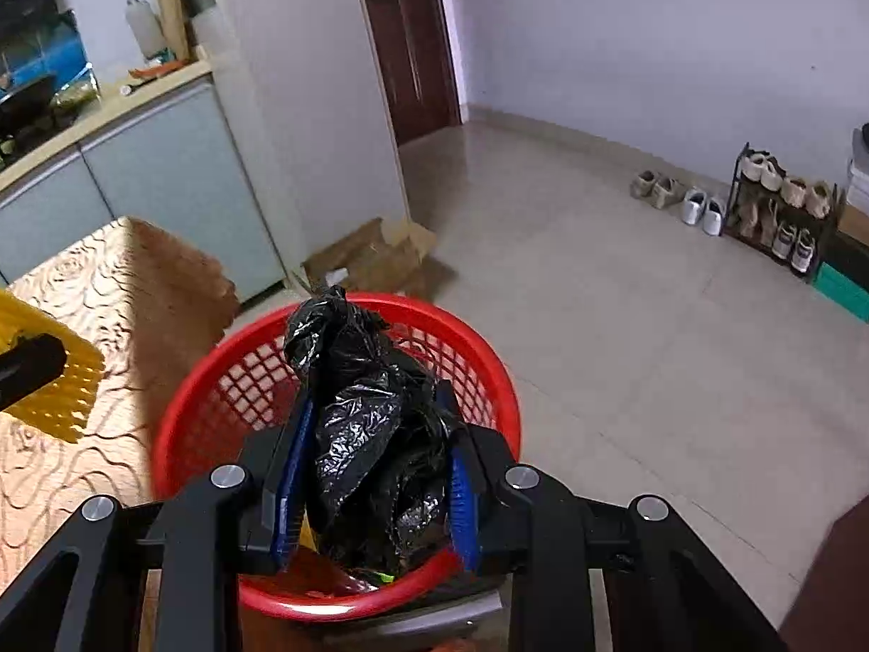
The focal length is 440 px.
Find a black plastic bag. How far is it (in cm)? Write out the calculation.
Location: (381, 462)
Edge pixels: (314, 438), (454, 418)
Span in the image = √((454 − 314)² + (438 − 418)²) = 141 px
Real span ≈ 3.2 cm
Distance = focal length × real span / span in the image = 440 × 3.2 / 141 = 10.0 cm
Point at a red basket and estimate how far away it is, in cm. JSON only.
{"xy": [243, 388], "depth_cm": 29.0}
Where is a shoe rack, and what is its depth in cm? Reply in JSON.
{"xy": [744, 193], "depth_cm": 105.2}
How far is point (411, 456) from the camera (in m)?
0.091
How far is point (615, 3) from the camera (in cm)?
122.3
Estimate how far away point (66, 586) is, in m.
0.045
